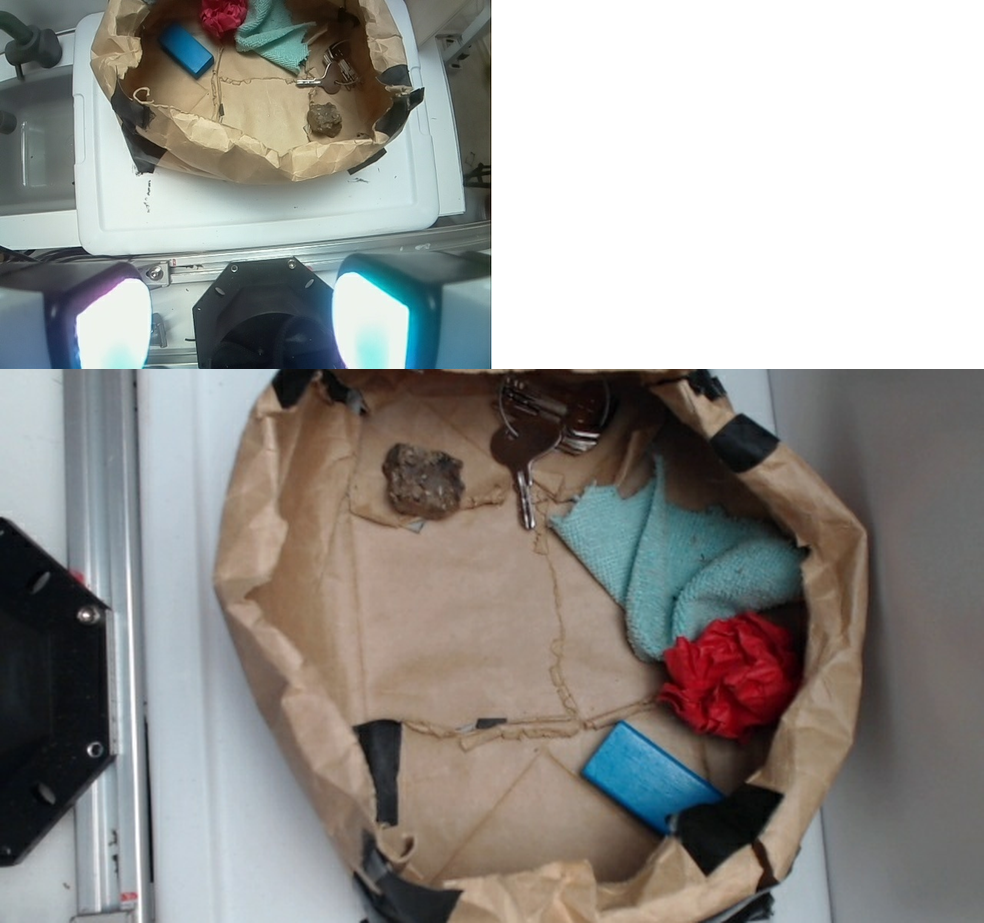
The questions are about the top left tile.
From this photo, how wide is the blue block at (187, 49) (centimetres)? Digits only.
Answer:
3.3
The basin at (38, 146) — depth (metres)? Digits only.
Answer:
0.305
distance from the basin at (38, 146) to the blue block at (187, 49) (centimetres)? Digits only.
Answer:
22.1
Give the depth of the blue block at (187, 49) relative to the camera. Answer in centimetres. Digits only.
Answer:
28.1
